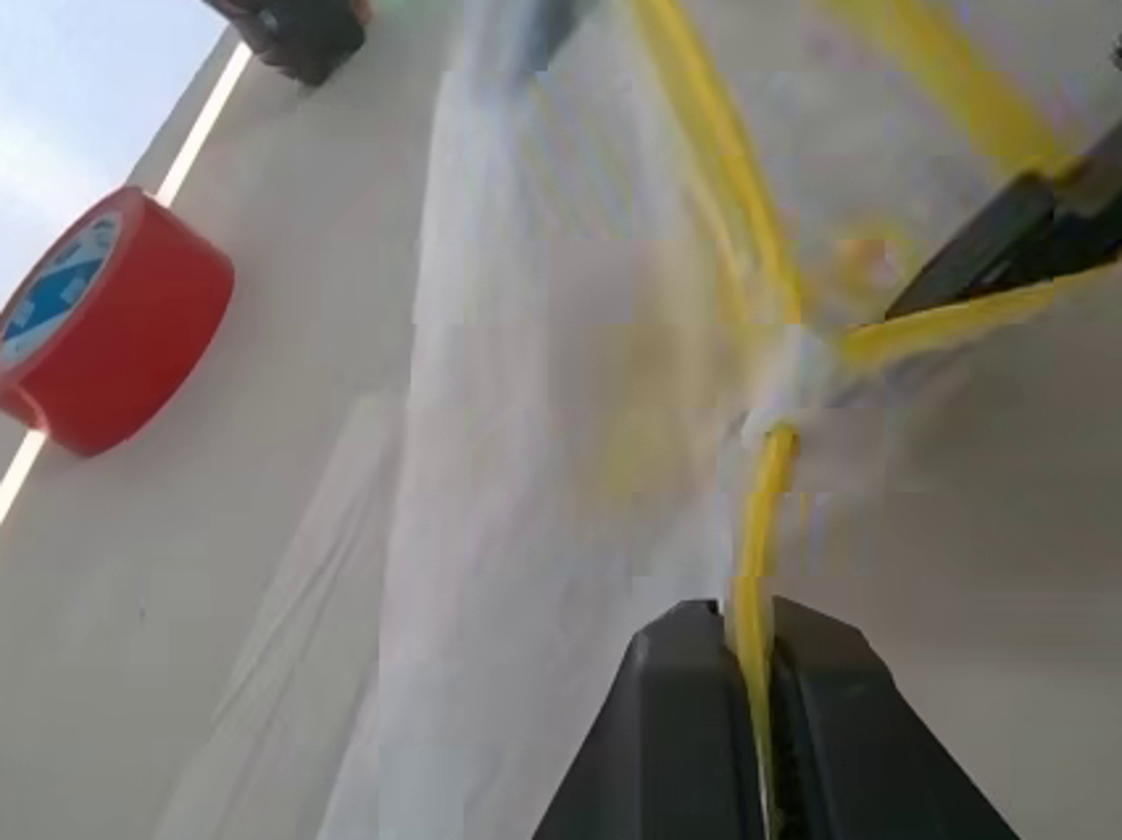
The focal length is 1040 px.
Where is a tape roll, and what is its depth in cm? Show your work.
Location: (114, 317)
Opposite edges: (32, 426), (183, 224)
Span in pixels = √((183 − 32)² + (426 − 224)²) = 252 px
Actual span ≈ 10.1 cm
Distance from the camera = focal length × actual span ÷ span in pixels = 1040 × 10.1 ÷ 252 = 41.7 cm
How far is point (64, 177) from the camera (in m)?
0.76
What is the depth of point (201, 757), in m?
0.27
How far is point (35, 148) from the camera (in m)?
0.74
